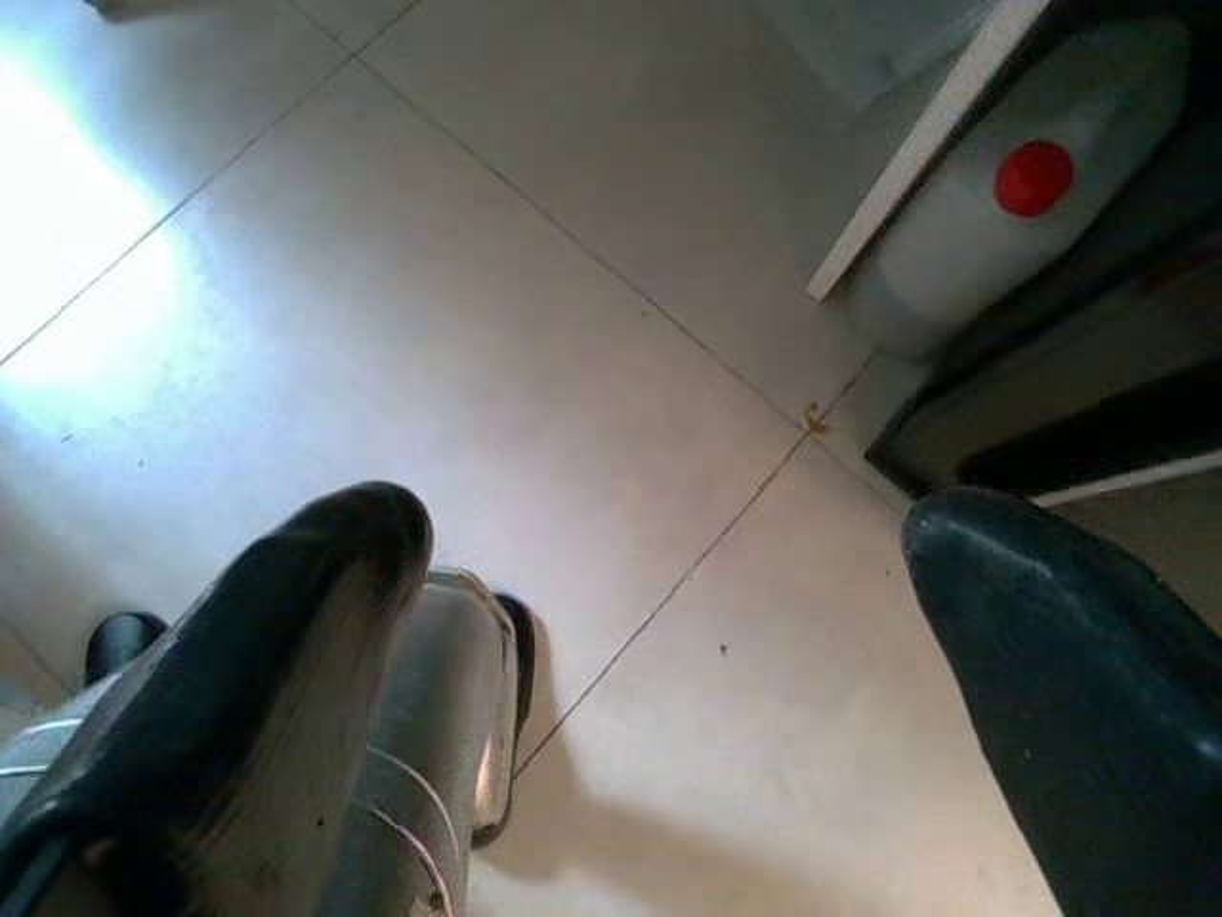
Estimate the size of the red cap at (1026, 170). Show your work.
True span ≈ 4.5 cm
Edge pixels: (1009, 153), (1057, 202)
Span in pixels = √((1057 − 1009)² + (202 − 153)²) = 69 px
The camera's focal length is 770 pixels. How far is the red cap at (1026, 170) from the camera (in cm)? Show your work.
Distance = focal length × true span / span in pixels = 770 × 4.5 / 69 = 50.2 cm
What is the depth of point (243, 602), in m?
0.07
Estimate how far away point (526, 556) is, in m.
0.67
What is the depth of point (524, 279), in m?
0.72
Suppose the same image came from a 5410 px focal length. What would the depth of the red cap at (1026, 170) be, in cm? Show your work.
Distance = focal length × true span / span in pixels = 5410 × 4.5 / 69 = 352.8 cm
